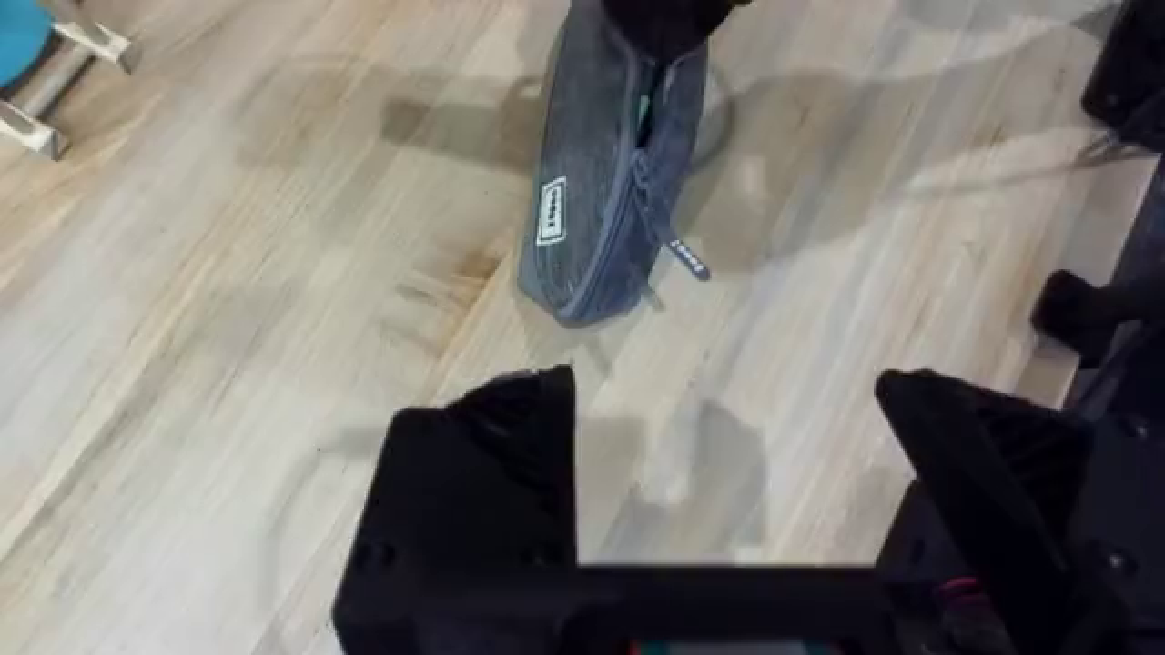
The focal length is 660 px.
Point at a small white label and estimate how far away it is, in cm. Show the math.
Location: (554, 206)
Opposite edges: (550, 182), (550, 244)
Size in pixels = 244 - 182 = 62 px
True size ~ 3.4 cm
Depth = focal length * true size / size in pixels = 660 * 3.4 / 62 = 36.2 cm
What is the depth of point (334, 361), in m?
0.39
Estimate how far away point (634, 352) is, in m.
0.41
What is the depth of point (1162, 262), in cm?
45.8
